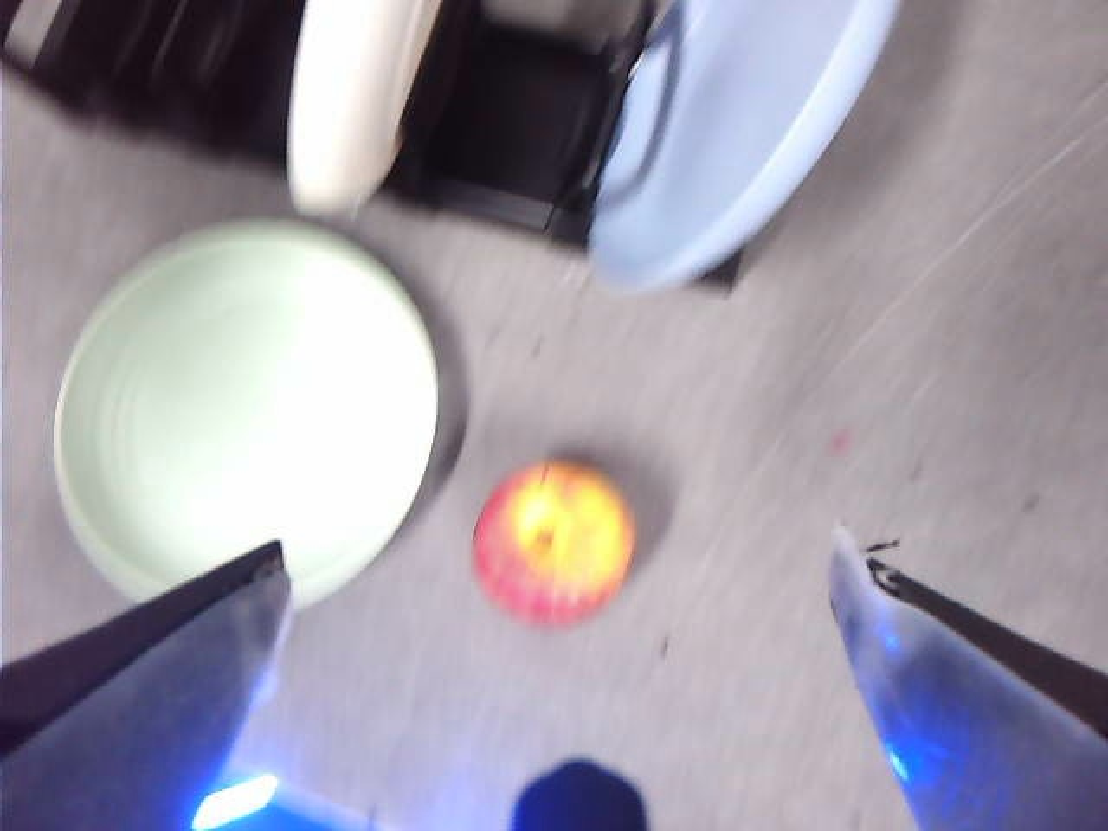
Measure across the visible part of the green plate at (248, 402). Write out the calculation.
Actual size ≈ 19.7 cm
Edge pixels: (57, 404), (434, 420)
Size in the image = √((434 - 57)² + (420 - 404)²) = 377 px
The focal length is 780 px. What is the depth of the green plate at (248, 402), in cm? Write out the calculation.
Depth = focal length · actual size / size in the image = 780 · 19.7 / 377 = 40.8 cm
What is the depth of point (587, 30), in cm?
43.9
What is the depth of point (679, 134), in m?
0.39
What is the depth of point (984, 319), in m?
0.38
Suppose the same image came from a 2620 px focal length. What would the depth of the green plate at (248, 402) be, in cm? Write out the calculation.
Depth = focal length · actual size / size in the image = 2620 · 19.7 / 377 = 136.9 cm
